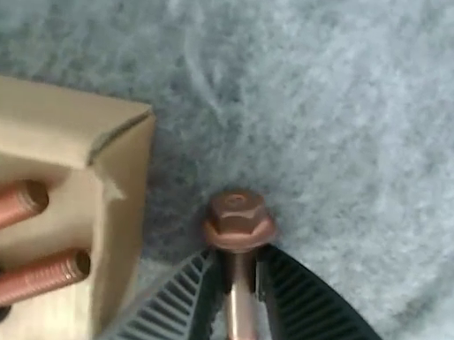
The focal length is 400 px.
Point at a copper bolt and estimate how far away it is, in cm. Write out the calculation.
Position in the image: (18, 201)
Edge pixels: (8, 185), (21, 220)
Apparent span = √((21 - 8)² + (220 - 185)²) = 37 px
Physical span ≈ 1.0 cm
Depth = focal length · physical span / apparent span = 400 · 1.0 / 37 = 10.8 cm
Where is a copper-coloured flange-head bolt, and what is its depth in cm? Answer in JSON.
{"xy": [238, 224], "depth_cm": 11.1}
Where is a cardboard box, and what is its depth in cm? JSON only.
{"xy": [79, 142], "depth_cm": 8.8}
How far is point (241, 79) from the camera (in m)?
0.12
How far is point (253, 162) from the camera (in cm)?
12.4
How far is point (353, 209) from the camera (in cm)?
12.8
